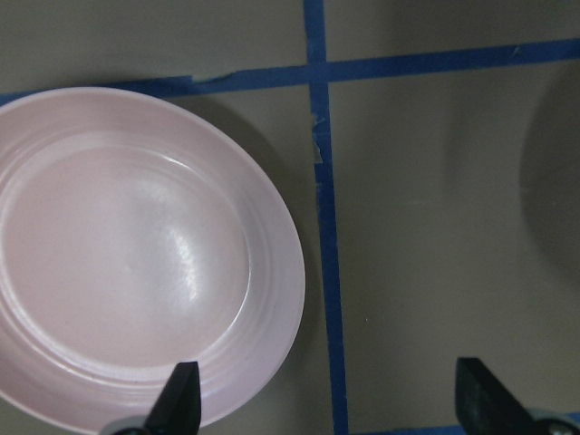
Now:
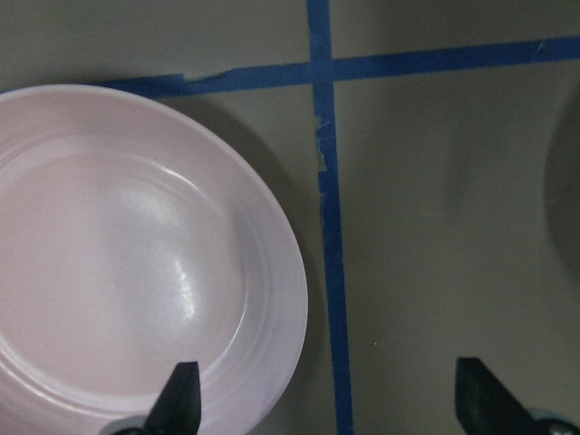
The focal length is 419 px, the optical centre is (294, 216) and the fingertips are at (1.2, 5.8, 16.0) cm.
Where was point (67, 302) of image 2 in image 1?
[86, 282]
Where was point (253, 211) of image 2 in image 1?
[255, 200]
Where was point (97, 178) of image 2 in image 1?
[113, 169]
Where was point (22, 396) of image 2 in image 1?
[45, 368]
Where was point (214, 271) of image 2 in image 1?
[220, 254]
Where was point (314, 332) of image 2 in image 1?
[311, 307]
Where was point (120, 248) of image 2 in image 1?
[135, 233]
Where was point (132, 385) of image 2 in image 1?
[145, 357]
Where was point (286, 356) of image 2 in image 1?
[285, 330]
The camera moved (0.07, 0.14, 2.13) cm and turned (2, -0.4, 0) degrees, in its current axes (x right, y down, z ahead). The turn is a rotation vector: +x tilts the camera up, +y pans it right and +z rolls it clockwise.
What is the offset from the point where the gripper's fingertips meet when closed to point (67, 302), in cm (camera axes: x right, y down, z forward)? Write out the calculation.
Match in image 1: (86, 282)
Lens distortion: small
Corrected for the turn = (86, 282) rotated by (-2, 0.4, 0) degrees = (88, 297)
Parallax in x = 88 - 67 = 21 px
Pixels from centre = 88 - 294 = -206 px
Depth = (focal length * move right - pixels from centre * move ahead) / parallax = (419 * 0.07 - (-206) * 2.13) / 21 = (29.33 - (-438.78)) / 21 = 468.11 / 21 = 22.3 cm
Right of the camera = (x - centre x) * depth / focal length = (67 - 294) * 22.3 / 419 = -12.1 cm
Down from the camera = (y - centre y) * depth / focal length = (302 - 216) * 22.3 / 419 = 4.6 cm
From the fingertips = (right, down, depth) - fingertips = (-12.1, 4.6, 22.3) - (1.2, 5.8, 16.0) = (-13.3, -1.2, 6.3) cm
Between the fingers? no
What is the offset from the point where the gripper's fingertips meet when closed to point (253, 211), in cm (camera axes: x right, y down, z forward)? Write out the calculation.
Match in image 1: (255, 200)
Lens distortion: small
Corrected for the turn = (255, 200) rotated by (-2, 0.4, 0) degrees = (258, 215)
Parallax in x = 258 - 253 = 5 px, too small to triangulate
Depth ~ 20.3 cm
Right of the camera = (x - centre x) * depth / focal length = (253 - 294) * 20.3 / 419 = -2.0 cm
Down from the camera = (y - centre y) * depth / focal length = (211 - 216) * 20.3 / 419 = -0.2 cm
From the fingertips = (right, down, depth) - fingertips = (-2.0, -0.2, 20.3) - (1.2, 5.8, 16.0) = (-3.2, -6.0, 4.3) cm
Between the fingers? no
